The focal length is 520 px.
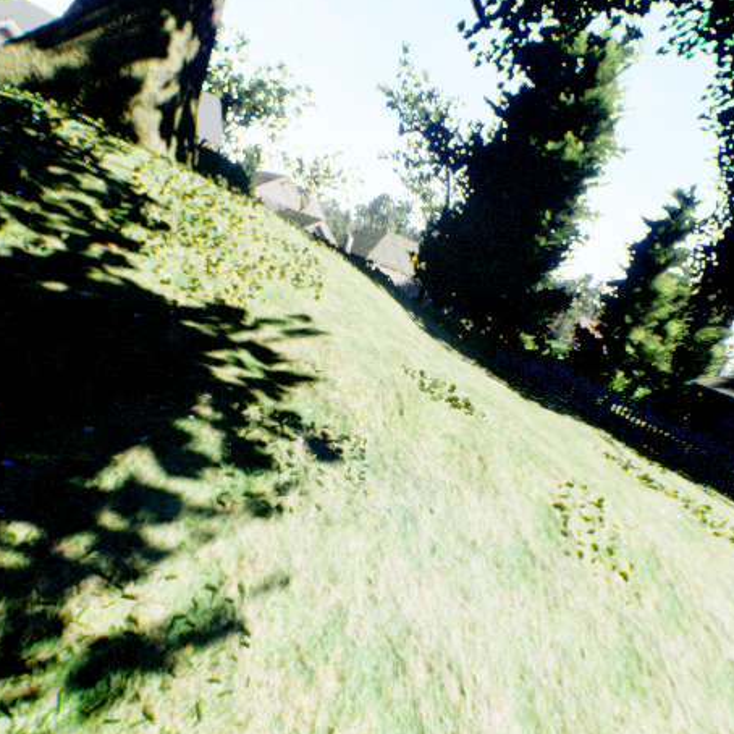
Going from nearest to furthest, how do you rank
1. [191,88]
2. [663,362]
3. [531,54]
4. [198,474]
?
[198,474]
[191,88]
[531,54]
[663,362]

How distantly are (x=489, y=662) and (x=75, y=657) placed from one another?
10.8ft

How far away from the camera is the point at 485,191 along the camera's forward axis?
130 feet

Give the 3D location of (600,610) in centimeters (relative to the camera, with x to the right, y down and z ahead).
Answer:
(259, 271, 542)

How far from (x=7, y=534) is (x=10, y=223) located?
16.8 feet

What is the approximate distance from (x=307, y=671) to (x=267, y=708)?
1.32 ft

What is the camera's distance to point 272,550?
443 cm

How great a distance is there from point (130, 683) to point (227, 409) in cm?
280

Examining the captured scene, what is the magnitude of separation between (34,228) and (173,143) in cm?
611

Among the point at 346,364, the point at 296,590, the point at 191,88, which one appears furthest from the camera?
the point at 191,88

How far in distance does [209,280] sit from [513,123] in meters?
38.5

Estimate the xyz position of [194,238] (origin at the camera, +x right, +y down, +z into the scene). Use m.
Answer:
(-2.84, -2.09, 8.94)

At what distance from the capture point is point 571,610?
17.2 ft

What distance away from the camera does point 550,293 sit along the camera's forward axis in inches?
1589

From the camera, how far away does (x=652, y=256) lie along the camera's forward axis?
121 ft

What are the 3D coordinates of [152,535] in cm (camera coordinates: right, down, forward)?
(-170, 136, 412)

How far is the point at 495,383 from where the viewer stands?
36.5 feet

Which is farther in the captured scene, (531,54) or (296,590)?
(531,54)

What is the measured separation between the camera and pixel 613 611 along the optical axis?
5.46 metres

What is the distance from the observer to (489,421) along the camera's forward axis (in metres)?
7.68

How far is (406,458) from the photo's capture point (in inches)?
246

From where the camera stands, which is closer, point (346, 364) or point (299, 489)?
point (299, 489)
